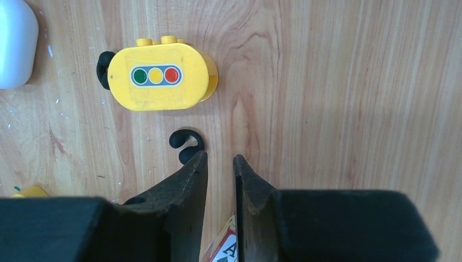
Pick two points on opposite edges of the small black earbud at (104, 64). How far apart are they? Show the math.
True span ≈ 2.4 cm
Endpoints: (101, 84), (107, 51)
Span in pixels = √((107 - 101)² + (84 - 51)²) = 34 px
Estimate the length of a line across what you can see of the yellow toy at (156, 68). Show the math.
True span ≈ 4.0 cm
Endpoints: (155, 41), (159, 110)
Span in pixels = √((159 - 155)² + (110 - 41)²) = 69 px
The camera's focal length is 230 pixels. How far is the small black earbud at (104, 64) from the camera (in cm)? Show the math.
Distance from the camera = focal length × true span / span in pixels = 230 × 2.4 / 34 = 16.2 cm
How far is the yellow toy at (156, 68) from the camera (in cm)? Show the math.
Distance from the camera = focal length × true span / span in pixels = 230 × 4.0 / 69 = 13.3 cm
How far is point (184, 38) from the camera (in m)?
0.16
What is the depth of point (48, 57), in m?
0.18
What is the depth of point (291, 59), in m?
0.15
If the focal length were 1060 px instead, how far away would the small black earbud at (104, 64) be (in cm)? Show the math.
Distance from the camera = focal length × true span / span in pixels = 1060 × 2.4 / 34 = 74.8 cm
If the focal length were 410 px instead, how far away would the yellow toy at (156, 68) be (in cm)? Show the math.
Distance from the camera = focal length × true span / span in pixels = 410 × 4.0 / 69 = 23.8 cm
